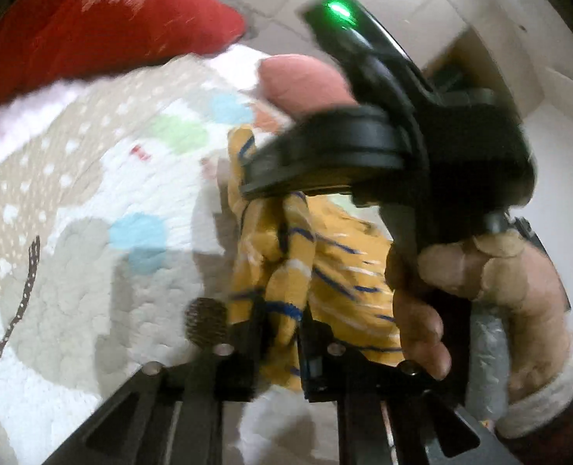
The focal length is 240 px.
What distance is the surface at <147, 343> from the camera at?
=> about 12.2 cm
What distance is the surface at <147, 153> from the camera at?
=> about 21.3 cm
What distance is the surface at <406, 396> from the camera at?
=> about 5.5 cm
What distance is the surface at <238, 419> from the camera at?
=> about 12.5 cm
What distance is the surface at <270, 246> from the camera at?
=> about 11.1 cm
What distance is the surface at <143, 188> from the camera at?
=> about 18.9 cm
